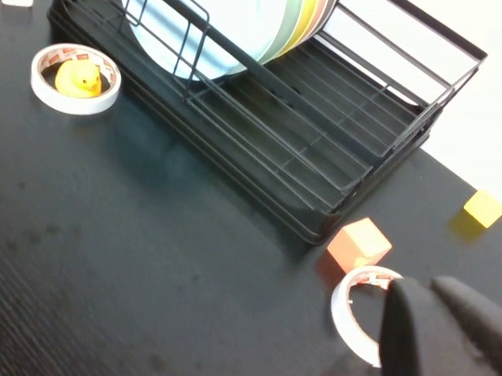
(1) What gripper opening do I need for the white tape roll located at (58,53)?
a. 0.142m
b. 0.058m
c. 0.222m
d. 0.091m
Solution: d.
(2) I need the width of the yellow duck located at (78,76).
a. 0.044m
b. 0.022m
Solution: a.
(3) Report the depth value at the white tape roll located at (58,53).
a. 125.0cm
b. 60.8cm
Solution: b.
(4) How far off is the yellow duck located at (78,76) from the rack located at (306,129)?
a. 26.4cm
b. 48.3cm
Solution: a.
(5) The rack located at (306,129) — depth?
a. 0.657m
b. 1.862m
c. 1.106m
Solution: a.
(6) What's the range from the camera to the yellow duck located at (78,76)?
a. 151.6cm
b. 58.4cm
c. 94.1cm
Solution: b.
